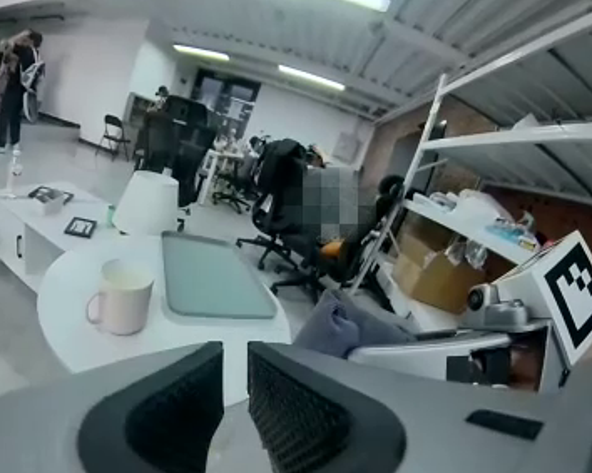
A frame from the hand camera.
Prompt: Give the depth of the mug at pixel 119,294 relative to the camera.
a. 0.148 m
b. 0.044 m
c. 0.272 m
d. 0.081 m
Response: c

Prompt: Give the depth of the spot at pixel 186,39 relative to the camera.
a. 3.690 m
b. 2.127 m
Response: a

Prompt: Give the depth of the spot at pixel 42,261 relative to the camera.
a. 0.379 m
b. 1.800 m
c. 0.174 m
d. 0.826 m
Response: d

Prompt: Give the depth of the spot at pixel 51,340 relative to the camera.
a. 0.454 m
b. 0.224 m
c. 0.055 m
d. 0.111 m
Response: b

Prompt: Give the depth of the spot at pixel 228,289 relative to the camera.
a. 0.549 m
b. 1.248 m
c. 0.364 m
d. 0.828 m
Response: a

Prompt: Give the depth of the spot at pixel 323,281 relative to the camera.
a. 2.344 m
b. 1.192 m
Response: a

